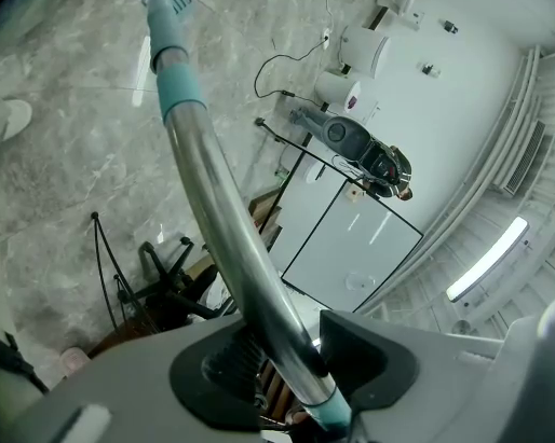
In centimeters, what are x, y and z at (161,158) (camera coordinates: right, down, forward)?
(-57.1, -31.4, 69.9)

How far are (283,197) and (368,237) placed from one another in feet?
6.077

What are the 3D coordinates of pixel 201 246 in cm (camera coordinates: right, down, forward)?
(-76.5, 24.0, 155.5)

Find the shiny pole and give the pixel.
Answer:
(217, 213)

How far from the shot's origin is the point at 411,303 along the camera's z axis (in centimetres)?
196.9

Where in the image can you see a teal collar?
[178, 78]

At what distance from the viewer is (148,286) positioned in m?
1.022

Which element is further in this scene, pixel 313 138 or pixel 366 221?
pixel 313 138

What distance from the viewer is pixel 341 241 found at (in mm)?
1451

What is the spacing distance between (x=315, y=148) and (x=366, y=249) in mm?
1793

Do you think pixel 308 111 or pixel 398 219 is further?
pixel 308 111

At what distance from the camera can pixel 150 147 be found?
0.611 m

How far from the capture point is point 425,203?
80.71 inches

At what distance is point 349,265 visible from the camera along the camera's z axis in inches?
58.12

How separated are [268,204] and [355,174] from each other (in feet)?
4.751

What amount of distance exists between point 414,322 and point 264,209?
117.62 inches

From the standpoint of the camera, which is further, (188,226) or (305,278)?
(305,278)

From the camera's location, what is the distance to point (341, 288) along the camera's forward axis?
153.9 centimetres

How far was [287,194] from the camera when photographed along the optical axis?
2900mm
